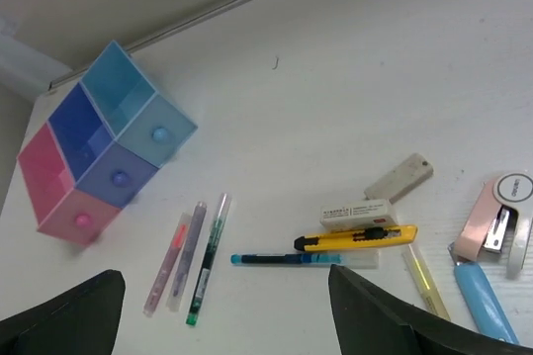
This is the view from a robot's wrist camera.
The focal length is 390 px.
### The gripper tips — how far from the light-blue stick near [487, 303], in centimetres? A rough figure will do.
I'd put it at 21 centimetres.

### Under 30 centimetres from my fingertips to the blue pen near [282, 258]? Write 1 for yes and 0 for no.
1

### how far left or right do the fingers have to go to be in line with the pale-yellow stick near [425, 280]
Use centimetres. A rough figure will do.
Best guess: 14 centimetres to the right.

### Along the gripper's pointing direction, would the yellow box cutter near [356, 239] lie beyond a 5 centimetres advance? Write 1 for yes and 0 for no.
1

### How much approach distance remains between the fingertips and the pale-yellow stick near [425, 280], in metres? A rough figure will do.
The pale-yellow stick near [425, 280]: 0.07 metres.

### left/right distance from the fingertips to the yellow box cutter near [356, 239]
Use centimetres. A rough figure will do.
For the yellow box cutter near [356, 239]: 10 centimetres to the right.

